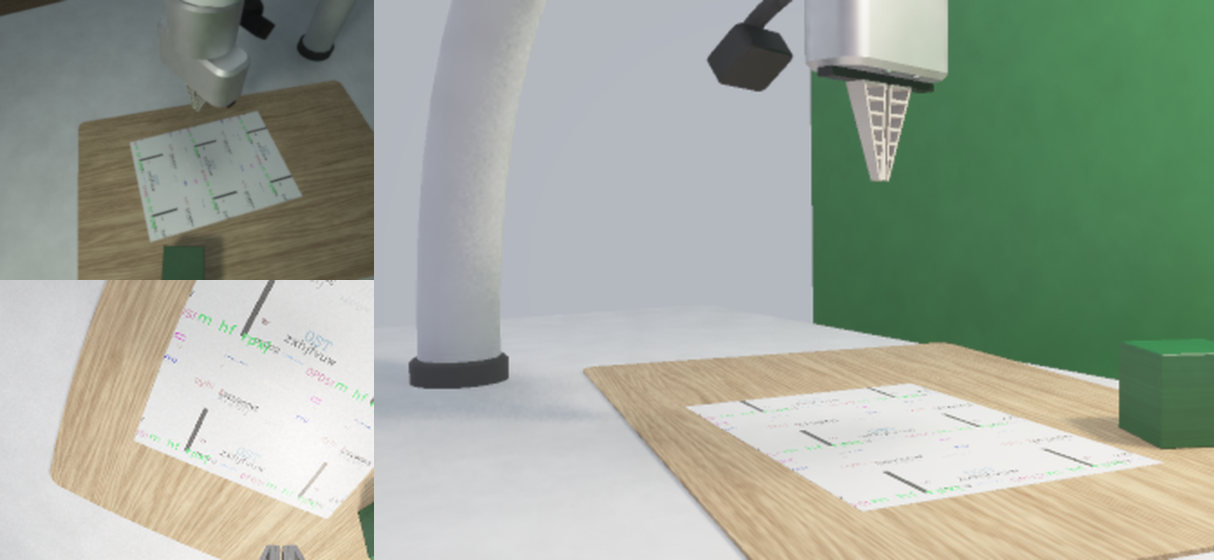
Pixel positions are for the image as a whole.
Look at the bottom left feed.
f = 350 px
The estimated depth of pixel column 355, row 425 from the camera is 270 millimetres.
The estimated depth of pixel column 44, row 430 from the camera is 343 millimetres.
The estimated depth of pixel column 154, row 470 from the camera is 338 millimetres.
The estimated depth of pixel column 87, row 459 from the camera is 348 millimetres.
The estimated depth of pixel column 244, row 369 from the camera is 267 millimetres.
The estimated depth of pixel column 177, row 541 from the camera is 387 millimetres.
